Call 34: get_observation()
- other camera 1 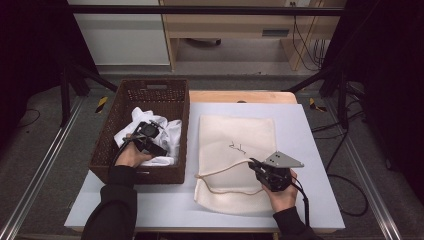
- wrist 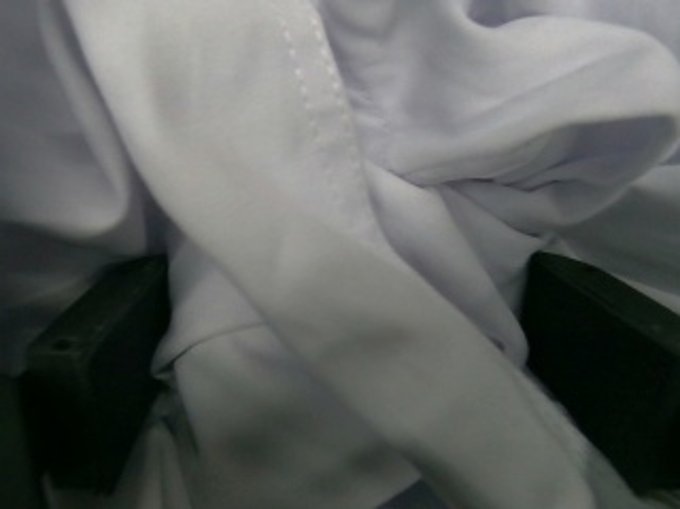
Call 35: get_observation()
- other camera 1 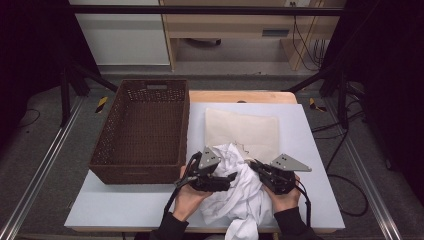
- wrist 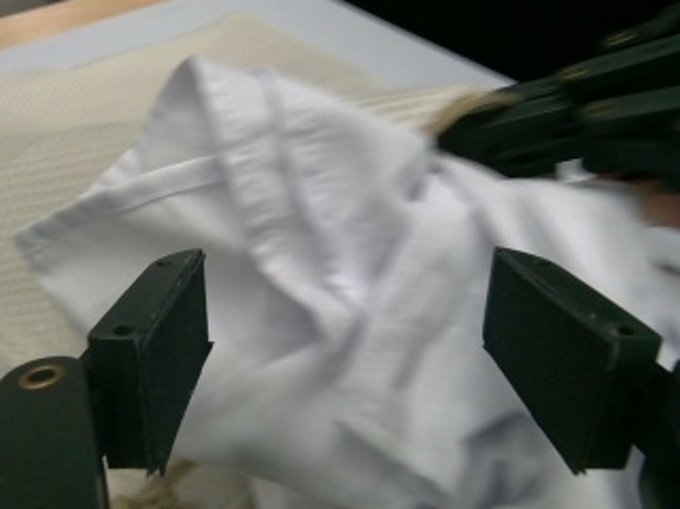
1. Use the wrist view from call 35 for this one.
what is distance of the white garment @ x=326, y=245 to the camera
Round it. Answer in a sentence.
From where the picture was taken, the white garment @ x=326, y=245 is about 5 inches away.
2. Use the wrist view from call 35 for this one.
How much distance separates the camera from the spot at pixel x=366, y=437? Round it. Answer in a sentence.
From the lens, the spot at pixel x=366, y=437 is about 4 inches away.
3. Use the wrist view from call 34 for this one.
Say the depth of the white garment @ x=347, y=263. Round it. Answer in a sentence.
The depth of the white garment @ x=347, y=263 is 3 inches.
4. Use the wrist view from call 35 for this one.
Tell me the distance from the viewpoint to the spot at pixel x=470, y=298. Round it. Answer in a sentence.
The camera depth at the spot at pixel x=470, y=298 is 5 inches.
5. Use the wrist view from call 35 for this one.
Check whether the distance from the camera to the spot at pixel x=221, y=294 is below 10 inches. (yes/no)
yes
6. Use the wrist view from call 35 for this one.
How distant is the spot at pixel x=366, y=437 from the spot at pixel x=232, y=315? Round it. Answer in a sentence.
The spot at pixel x=366, y=437 lies at a distance from the spot at pixel x=232, y=315 of about 2 inches.
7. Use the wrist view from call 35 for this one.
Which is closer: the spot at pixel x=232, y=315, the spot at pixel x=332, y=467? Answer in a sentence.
Depth-wise, of the spot at pixel x=232, y=315 and the spot at pixel x=332, y=467, the nearer is the spot at pixel x=332, y=467.
